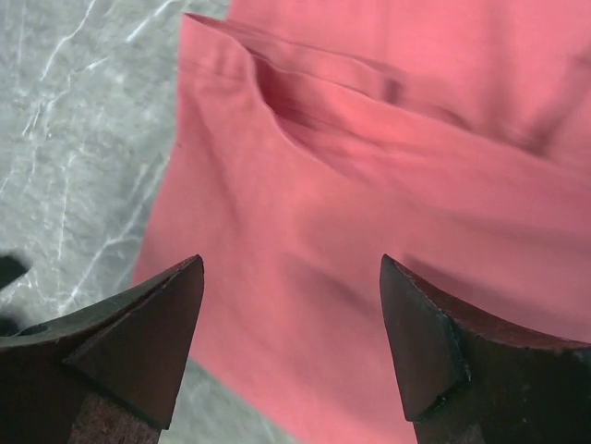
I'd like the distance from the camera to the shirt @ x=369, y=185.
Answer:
18.0 centimeters
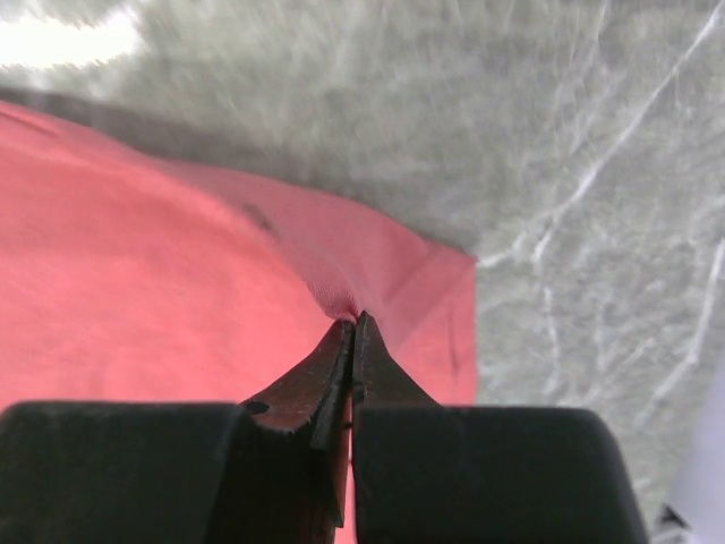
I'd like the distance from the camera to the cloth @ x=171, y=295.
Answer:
20.3 centimeters
